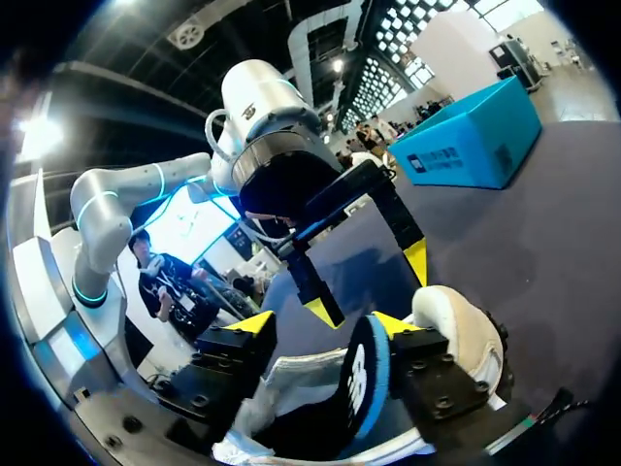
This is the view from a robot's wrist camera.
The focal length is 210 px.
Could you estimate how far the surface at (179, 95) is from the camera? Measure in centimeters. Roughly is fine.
303 cm
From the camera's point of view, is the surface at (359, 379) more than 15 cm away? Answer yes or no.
no
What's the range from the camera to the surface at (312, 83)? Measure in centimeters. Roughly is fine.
576 cm
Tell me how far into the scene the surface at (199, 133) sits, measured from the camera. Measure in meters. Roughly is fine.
4.52 m
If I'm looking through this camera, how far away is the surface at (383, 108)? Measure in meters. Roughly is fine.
6.21 m
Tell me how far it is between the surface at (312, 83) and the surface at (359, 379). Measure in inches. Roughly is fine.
314 in
